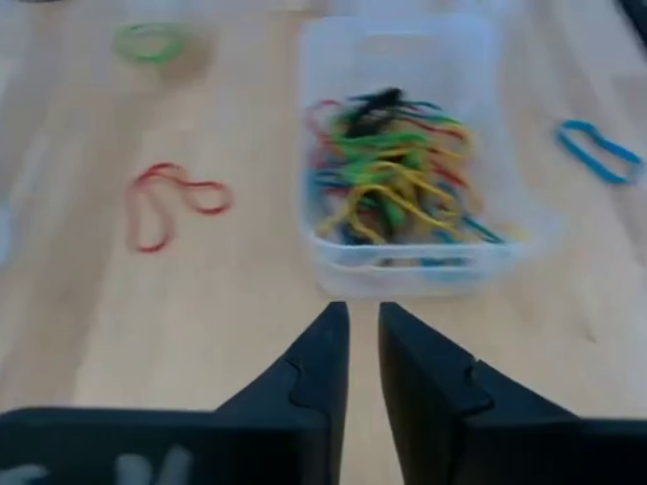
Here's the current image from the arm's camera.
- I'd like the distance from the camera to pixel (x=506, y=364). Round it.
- roughly 27 cm
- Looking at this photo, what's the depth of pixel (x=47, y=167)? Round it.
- roughly 35 cm
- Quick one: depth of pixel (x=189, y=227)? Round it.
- roughly 32 cm
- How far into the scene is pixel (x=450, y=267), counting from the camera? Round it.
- roughly 26 cm
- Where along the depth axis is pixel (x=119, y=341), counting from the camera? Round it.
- roughly 27 cm
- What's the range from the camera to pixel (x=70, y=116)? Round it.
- roughly 38 cm
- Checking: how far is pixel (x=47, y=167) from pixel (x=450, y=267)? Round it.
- roughly 32 cm
